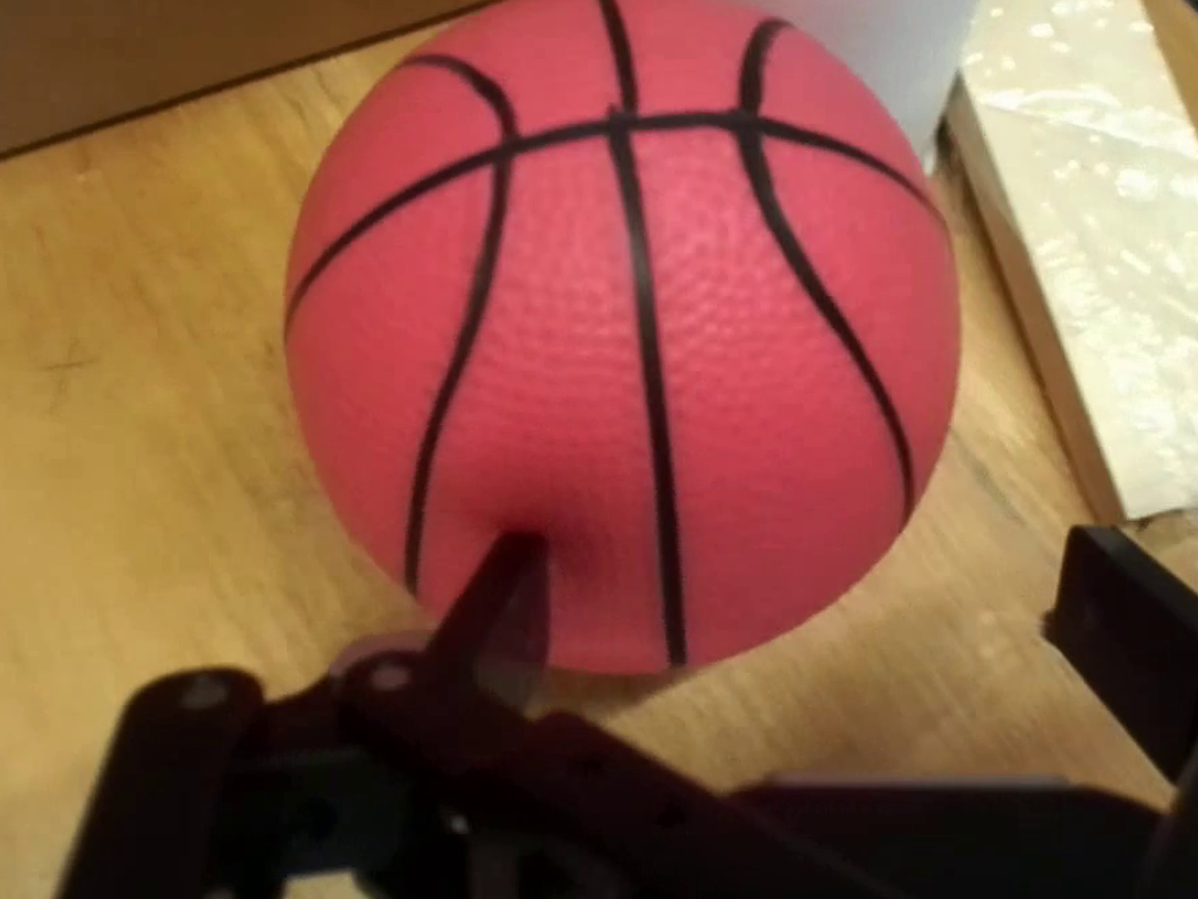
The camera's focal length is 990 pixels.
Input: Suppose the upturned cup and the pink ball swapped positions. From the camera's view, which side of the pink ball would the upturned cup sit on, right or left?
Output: left
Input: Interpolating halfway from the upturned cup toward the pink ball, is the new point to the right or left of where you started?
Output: left
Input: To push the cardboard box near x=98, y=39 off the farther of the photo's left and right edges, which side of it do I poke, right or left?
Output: left
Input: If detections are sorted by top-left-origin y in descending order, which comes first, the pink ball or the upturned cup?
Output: the pink ball
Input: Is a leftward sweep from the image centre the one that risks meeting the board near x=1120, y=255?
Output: no
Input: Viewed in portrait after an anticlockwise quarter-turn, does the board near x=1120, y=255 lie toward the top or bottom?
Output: top
